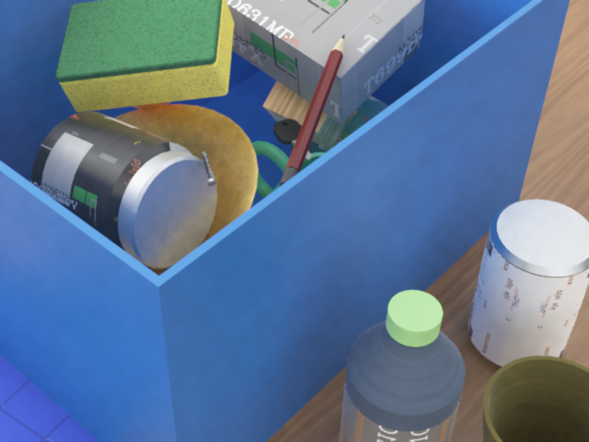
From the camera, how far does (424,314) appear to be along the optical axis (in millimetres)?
516

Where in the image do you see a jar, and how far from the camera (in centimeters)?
(128,186), 57.7 centimeters

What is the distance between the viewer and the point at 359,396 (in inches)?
21.24

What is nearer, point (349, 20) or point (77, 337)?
point (77, 337)

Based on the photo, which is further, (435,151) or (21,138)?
(21,138)

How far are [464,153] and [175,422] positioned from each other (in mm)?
283

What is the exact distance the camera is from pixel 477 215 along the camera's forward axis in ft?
2.471

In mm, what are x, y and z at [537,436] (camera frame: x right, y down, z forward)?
(164, 146, 639)

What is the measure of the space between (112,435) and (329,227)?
0.201 meters

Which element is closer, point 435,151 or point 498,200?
point 435,151

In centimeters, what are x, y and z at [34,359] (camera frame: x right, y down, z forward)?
(-17.7, 9.4, 64.1)

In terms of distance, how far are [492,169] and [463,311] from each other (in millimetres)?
112

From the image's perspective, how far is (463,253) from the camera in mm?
772

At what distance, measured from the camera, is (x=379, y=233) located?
2.032ft

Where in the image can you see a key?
[288,132]

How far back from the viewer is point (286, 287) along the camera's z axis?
1.814 ft

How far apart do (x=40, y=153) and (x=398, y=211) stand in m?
0.239

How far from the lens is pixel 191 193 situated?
60.5 cm

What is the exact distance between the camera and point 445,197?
67.9 cm
